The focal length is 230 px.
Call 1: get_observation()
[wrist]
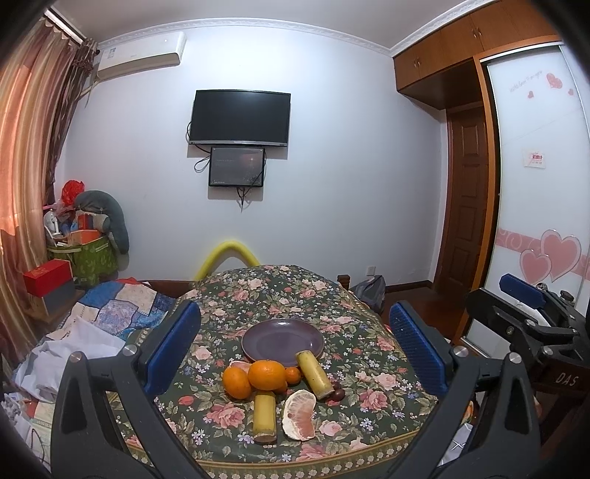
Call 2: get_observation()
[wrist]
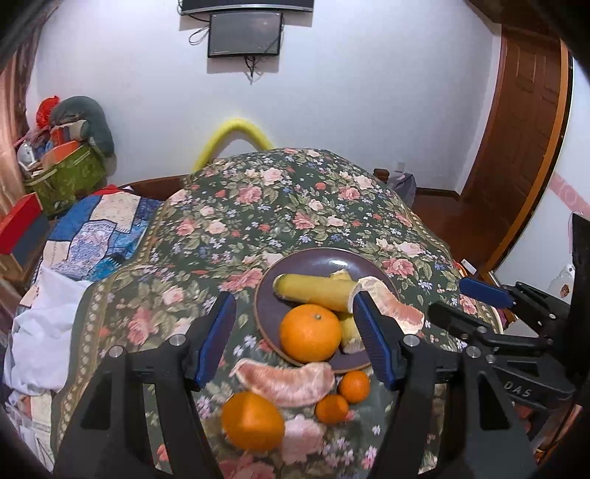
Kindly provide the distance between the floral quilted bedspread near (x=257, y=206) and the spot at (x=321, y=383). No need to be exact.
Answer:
40 centimeters
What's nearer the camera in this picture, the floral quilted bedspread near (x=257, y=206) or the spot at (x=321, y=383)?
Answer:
the spot at (x=321, y=383)
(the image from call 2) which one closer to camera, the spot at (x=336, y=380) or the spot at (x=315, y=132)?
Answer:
the spot at (x=336, y=380)
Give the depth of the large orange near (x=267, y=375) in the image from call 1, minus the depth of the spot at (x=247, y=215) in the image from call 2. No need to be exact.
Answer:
-17 centimeters
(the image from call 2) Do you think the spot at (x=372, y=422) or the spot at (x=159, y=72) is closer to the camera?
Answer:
the spot at (x=372, y=422)
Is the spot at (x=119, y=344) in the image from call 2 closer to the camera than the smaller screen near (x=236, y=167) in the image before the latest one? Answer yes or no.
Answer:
yes
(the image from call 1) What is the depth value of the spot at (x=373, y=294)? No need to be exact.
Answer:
166 centimeters
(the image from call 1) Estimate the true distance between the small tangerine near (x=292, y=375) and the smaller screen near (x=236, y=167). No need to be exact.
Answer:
142 centimeters
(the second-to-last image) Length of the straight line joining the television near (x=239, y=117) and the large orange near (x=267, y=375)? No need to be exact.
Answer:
161 centimeters
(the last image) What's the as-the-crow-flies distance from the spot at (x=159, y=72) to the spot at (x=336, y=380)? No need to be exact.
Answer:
155 centimeters
